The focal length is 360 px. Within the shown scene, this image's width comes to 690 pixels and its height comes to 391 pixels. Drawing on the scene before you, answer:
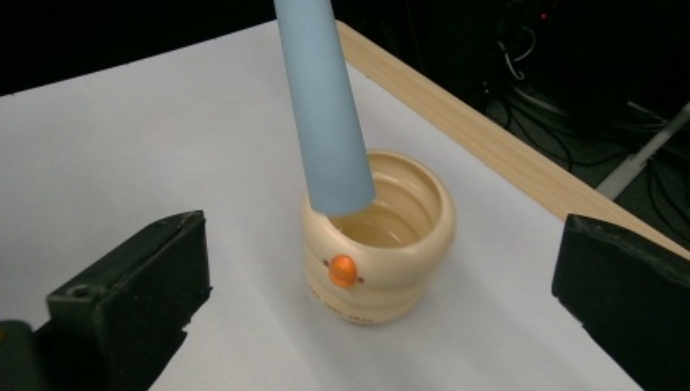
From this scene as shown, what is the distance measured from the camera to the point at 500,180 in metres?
0.375

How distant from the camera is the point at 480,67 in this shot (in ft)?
4.666

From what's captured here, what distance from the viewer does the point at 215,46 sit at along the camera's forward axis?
504 millimetres

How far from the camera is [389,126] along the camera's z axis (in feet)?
1.372

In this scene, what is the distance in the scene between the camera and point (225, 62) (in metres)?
0.482

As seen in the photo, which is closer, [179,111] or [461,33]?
[179,111]

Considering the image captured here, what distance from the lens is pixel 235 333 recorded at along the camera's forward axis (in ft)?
0.859

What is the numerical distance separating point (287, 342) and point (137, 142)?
0.272 meters

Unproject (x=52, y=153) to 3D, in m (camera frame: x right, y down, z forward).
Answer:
(-0.299, -0.042, 0.360)

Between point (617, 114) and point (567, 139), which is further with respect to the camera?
point (567, 139)

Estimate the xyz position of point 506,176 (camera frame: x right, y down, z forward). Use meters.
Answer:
(0.187, -0.021, 0.408)

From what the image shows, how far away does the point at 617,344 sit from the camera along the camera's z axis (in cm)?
7.1

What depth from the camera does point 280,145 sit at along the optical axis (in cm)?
38.8

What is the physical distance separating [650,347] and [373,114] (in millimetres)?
386

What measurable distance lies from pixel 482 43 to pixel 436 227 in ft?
4.257

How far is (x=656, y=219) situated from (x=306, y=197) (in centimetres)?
150.9

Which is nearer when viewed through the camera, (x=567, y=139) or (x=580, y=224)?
(x=580, y=224)
